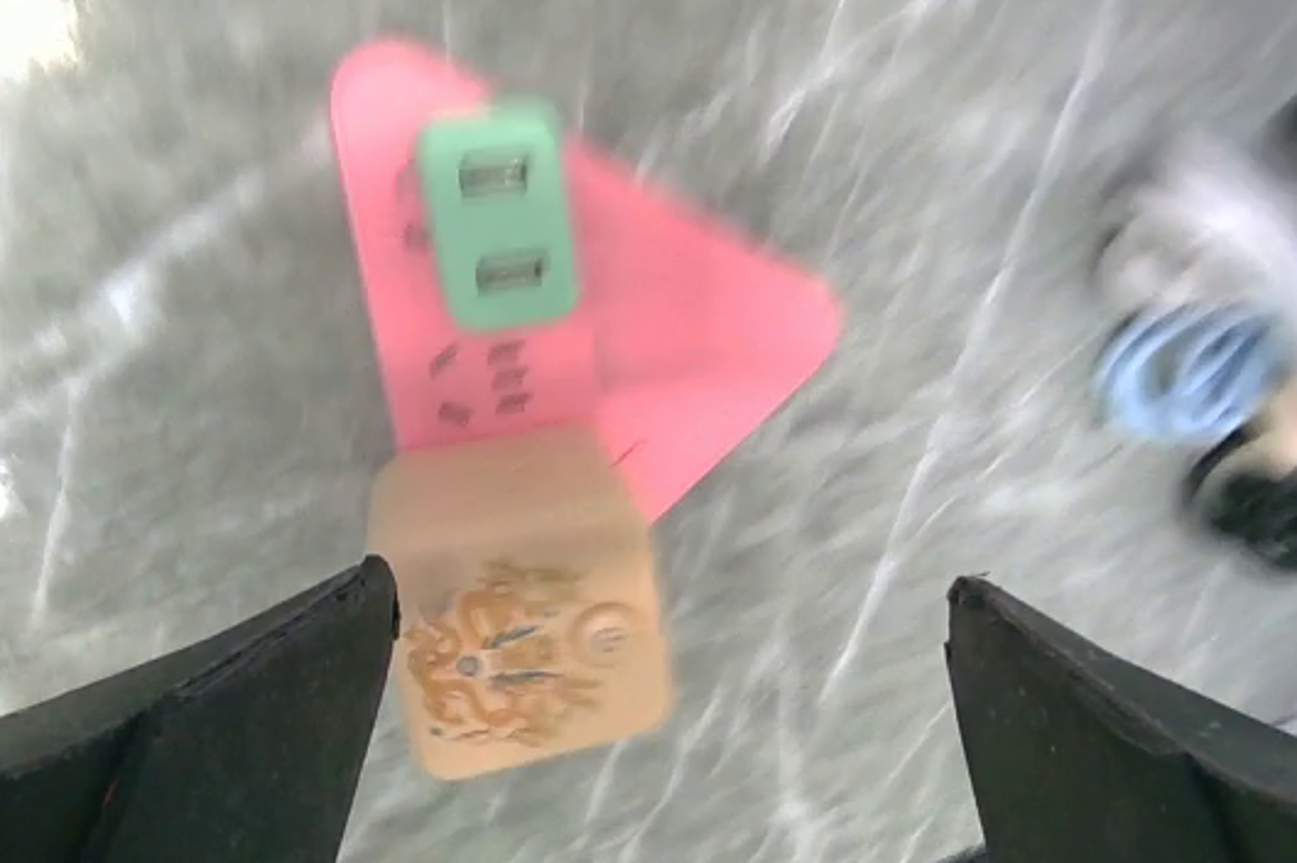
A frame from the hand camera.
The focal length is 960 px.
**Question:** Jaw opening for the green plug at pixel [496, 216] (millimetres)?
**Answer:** 26 mm

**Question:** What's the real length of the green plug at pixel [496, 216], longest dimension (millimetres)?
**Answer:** 39 mm

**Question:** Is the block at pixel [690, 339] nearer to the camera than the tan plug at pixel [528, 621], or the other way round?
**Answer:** the tan plug

